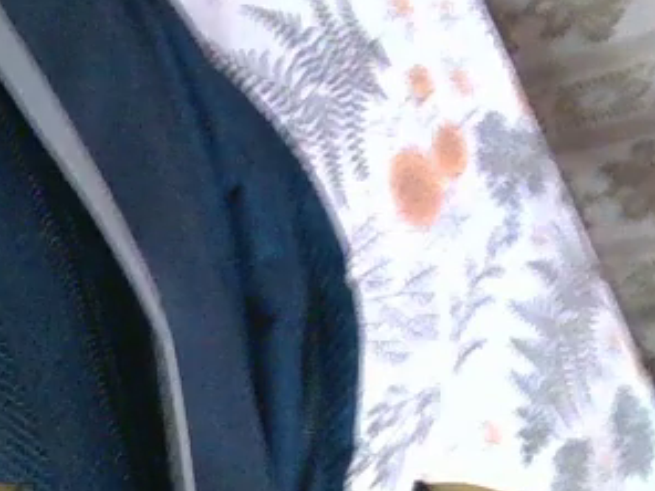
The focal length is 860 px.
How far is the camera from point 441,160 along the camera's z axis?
45.7cm

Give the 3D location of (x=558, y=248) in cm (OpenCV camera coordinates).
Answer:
(13.5, 0.1, 53.5)

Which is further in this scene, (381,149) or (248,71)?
(381,149)

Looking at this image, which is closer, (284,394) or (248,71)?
(284,394)

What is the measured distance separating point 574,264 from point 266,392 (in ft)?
1.120

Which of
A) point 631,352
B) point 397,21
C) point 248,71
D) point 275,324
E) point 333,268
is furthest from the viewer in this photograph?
point 631,352

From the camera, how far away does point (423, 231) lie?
43.7 cm

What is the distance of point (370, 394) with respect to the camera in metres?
0.389

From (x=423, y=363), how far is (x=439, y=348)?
0.050 feet

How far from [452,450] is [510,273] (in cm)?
11.1

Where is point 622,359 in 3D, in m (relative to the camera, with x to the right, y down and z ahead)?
(0.185, 0.072, 0.578)

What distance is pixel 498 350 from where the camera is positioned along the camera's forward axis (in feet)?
1.546

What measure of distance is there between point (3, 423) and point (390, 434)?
25.6cm

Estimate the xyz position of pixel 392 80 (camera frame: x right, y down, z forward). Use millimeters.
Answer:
(32, -82, 435)

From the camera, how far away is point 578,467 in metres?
0.517

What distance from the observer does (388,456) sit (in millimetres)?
392

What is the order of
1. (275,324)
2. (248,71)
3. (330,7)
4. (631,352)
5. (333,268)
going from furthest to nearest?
(631,352) → (330,7) → (248,71) → (333,268) → (275,324)

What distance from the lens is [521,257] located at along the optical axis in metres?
0.503

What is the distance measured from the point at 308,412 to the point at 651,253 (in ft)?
1.432

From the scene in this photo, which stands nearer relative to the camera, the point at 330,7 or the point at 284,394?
the point at 284,394

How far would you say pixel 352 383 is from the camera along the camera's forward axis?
11.38 inches

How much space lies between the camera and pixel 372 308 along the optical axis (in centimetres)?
39.8

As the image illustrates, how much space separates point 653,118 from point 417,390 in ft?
0.915
